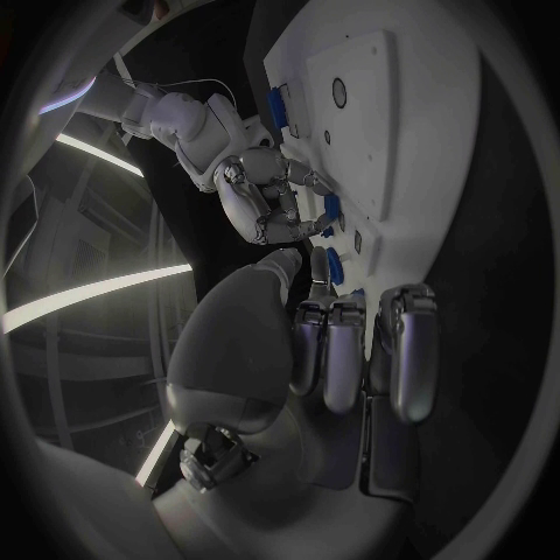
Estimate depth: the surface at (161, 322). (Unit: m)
1.823 metres
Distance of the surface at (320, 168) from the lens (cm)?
21.2 centimetres
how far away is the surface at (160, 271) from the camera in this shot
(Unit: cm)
169.3 centimetres
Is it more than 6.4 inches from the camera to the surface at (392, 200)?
No
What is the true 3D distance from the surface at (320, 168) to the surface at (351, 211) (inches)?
3.7 inches
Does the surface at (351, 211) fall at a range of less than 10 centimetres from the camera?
No
